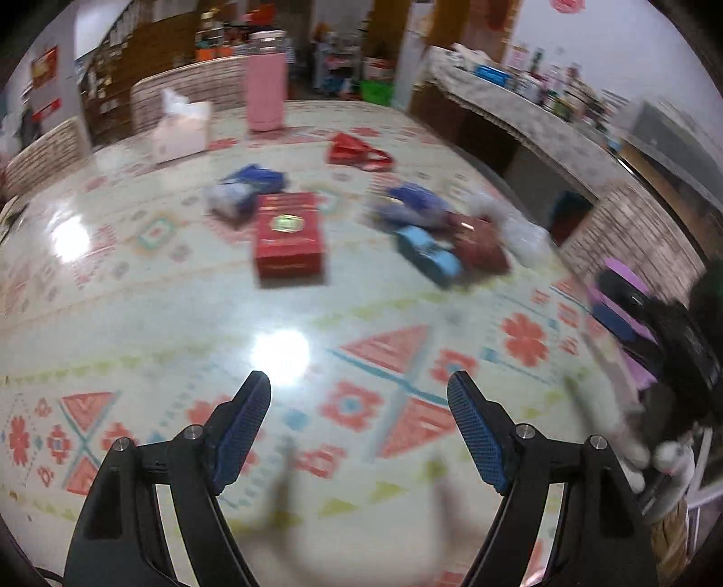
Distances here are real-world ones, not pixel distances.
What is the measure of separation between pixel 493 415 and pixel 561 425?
165mm

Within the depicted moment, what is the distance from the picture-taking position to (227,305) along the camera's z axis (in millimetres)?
195

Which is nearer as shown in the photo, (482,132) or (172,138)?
(172,138)

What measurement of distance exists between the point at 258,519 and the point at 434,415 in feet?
0.43

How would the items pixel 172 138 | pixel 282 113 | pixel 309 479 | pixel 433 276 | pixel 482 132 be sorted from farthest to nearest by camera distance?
pixel 482 132
pixel 282 113
pixel 172 138
pixel 433 276
pixel 309 479

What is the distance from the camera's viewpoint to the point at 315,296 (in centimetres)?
21.1

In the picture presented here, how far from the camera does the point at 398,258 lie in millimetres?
247

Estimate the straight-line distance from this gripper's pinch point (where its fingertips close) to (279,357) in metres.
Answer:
0.07

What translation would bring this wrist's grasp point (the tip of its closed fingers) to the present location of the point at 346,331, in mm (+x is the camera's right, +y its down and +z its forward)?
(-9, -12, 67)

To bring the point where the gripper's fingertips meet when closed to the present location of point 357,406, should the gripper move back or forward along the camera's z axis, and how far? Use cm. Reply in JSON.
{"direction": "forward", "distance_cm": 3.6}

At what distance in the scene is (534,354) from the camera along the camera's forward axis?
20.6 centimetres

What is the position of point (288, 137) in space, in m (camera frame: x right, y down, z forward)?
(-0.114, -0.262, 0.383)

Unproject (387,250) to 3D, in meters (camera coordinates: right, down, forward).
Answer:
(0.025, -0.046, 0.252)

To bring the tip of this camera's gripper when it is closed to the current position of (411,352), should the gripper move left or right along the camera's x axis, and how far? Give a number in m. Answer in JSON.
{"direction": "right", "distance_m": 0.037}

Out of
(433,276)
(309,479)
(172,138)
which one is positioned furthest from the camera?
(172,138)

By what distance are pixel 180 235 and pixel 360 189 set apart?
206 millimetres

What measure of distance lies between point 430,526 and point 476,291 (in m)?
0.20

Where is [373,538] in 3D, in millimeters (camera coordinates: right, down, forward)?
(8, 138, 117)

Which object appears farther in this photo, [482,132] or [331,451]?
[482,132]

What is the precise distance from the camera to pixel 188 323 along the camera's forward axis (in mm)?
181

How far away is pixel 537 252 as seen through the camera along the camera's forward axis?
0.904 feet

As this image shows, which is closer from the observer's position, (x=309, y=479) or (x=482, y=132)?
(x=309, y=479)

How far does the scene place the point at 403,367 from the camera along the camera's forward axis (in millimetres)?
186

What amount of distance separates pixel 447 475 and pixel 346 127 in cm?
52.7

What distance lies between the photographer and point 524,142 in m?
0.89

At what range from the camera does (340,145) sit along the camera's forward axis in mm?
343

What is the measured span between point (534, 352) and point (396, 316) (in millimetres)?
130
